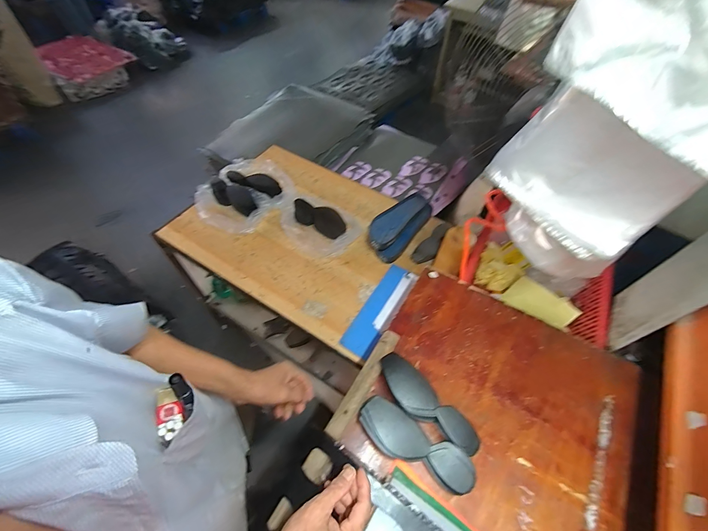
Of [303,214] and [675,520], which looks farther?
[303,214]

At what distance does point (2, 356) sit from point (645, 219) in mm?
589

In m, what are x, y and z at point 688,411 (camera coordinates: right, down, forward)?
(0.501, 0.218, 0.481)

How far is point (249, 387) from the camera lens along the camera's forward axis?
498 millimetres

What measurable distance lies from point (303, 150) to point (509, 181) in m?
1.435

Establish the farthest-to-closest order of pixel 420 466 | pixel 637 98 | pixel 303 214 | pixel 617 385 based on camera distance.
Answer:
pixel 303 214 → pixel 617 385 → pixel 420 466 → pixel 637 98

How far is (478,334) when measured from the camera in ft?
2.257

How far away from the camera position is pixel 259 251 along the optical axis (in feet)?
3.600

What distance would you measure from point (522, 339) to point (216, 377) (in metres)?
0.600

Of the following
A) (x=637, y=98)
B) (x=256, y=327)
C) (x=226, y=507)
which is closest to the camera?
(x=637, y=98)

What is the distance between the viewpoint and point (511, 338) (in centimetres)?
68.7

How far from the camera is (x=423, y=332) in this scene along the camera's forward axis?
690 millimetres

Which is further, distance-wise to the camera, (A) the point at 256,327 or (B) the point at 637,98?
(A) the point at 256,327

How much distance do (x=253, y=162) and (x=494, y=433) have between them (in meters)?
1.196

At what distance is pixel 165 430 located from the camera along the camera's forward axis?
1.049ft

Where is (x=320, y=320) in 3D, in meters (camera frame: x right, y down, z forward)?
(-0.096, 0.160, 0.931)

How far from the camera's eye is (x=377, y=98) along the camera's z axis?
2.630m

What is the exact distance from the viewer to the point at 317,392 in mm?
1302

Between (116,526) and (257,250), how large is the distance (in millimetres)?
933

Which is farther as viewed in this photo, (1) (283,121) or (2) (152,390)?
(1) (283,121)

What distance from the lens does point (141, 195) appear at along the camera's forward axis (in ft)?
7.308

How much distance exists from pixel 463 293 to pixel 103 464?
694mm

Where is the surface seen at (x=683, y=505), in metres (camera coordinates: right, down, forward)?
(0.428, 0.311, 0.418)
